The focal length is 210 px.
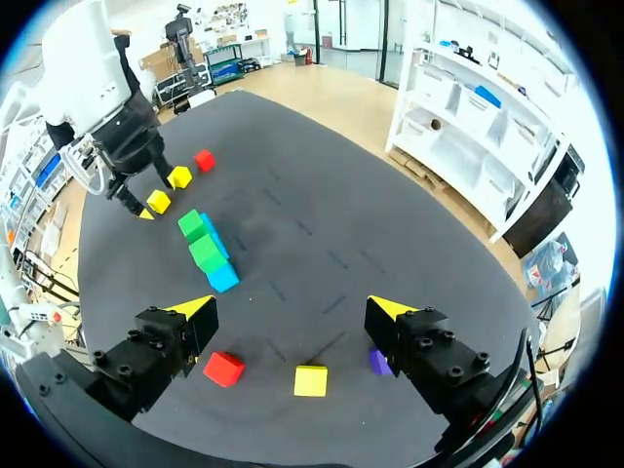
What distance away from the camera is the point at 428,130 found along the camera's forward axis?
1034 millimetres

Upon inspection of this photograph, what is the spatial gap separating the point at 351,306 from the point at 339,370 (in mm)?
79

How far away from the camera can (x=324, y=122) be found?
68.77 inches

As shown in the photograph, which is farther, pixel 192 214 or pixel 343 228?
pixel 343 228

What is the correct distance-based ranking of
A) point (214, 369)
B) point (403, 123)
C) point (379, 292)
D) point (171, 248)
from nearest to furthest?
point (214, 369) < point (379, 292) < point (171, 248) < point (403, 123)

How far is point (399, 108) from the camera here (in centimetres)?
114.1

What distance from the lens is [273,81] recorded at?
8.159 feet

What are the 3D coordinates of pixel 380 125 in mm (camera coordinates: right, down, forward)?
(791, -984, 1706)

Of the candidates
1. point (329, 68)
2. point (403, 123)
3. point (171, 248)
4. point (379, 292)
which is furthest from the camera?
point (329, 68)

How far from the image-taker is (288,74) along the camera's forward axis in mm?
2652

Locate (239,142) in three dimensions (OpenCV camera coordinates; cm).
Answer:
(-13.2, -18.7, 41.9)

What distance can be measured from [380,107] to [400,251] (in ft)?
7.562

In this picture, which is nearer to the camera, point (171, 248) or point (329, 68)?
point (171, 248)

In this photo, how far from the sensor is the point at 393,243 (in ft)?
0.875

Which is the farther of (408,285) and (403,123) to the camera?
(403,123)

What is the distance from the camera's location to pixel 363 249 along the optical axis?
0.266 m

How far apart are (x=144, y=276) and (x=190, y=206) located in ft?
0.481

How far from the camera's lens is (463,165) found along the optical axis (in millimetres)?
1131

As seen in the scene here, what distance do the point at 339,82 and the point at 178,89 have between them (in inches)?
93.53

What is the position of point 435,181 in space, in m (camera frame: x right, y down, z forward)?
(0.968, -0.321, 1.205)

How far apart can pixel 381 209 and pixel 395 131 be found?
1.351 meters

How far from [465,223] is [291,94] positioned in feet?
7.562

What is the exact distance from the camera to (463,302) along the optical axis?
20.6 cm
